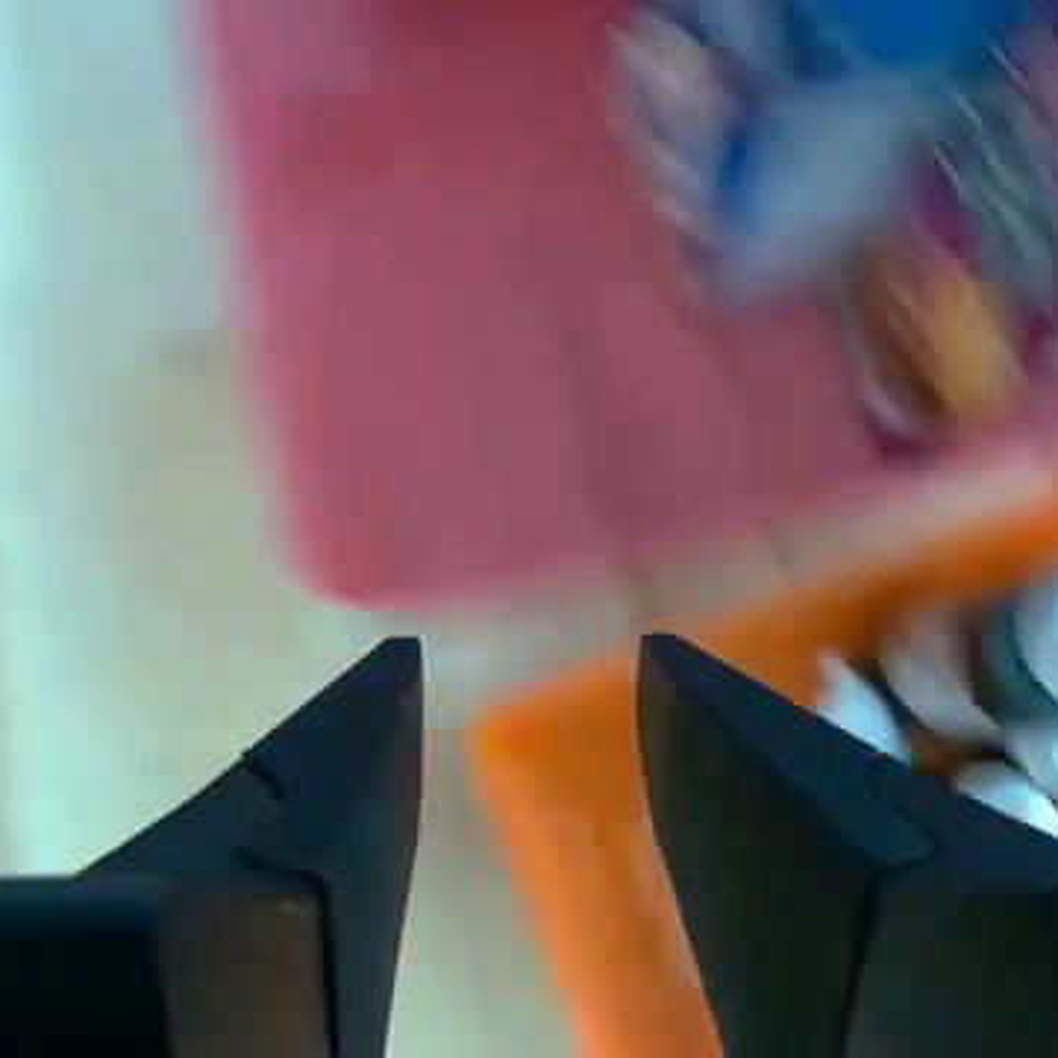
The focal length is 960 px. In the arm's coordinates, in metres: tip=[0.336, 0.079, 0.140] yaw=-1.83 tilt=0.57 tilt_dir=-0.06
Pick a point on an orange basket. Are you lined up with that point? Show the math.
Orange basket: pixel (553, 747)
Going straight down, the gripper lands at: (565, 699)
Offset right in the image ≈ -0.003 m
Offset up in the image ≈ -0.011 m
Image right, in the arm's axes = (cos(yaw), sin(yaw)) = (cos(-1.83), sin(-1.83)) = (-0.256, -0.967)
Image up, in the arm's axes = (-sin(yaw), cos(yaw)) = (0.967, -0.256)
Move = offset right * image right + offset up * image up = -0.003 * (-0.256, -0.967) + (-0.011) * (0.967, -0.256) = (-0.010, 0.006) m
Goal = tip + move = (0.336, 0.079) + (-0.010, 0.006) = (0.326, 0.085) m
Distance to move = sqrt((-0.010)^2 + 0.006^2) = 0.012 m
Lined up (within 0.02 m)? 0.012 < 0.02, so yes
